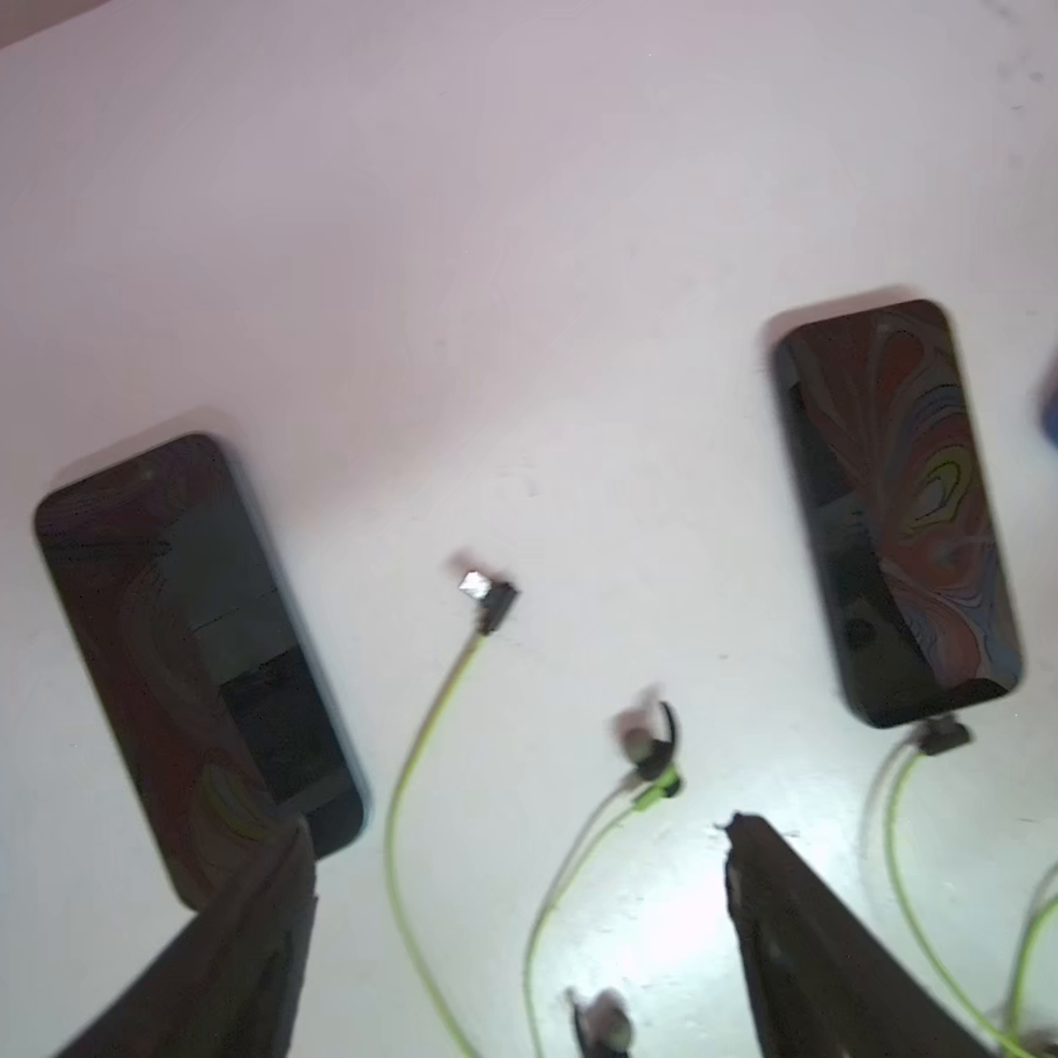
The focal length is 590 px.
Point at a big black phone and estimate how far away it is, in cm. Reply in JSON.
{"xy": [867, 368], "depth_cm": 23.0}
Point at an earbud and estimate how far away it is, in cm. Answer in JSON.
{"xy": [650, 751], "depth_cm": 21.5}
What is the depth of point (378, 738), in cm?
21.5
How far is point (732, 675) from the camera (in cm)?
22.6
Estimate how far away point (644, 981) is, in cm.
21.7
